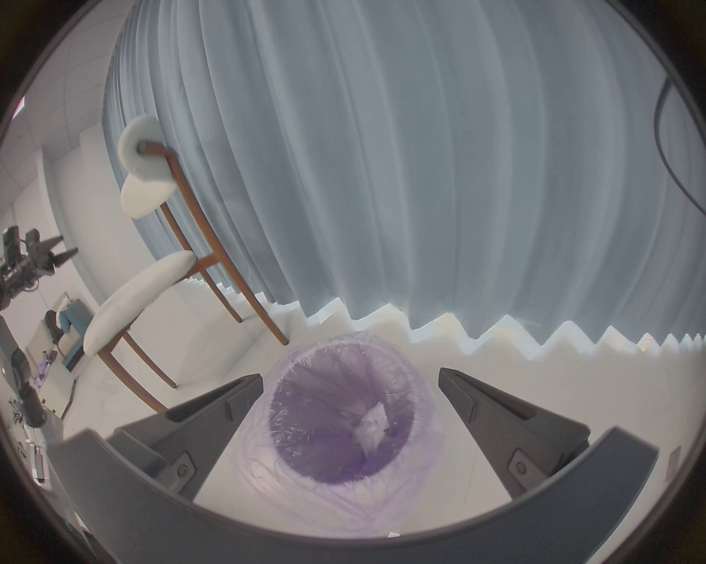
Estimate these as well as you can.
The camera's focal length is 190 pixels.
What's the range from the camera to pixel (460,253)? (Unit: centimeters) Digits only.
Answer: 40.9
Pixel (443,198) or pixel (414,382): which one is nearer the camera?
Answer: pixel (414,382)
Guess how far pixel (415,159) is from the lens. (Unit: centimeters) Digits only.
Answer: 28.2
What's the distance from my viewpoint to pixel (213,192)? (Unit: centimeters) Digits only.
Answer: 53.3
Pixel (434,151) and pixel (242,355): which of them is farther from the lens?
Answer: pixel (242,355)
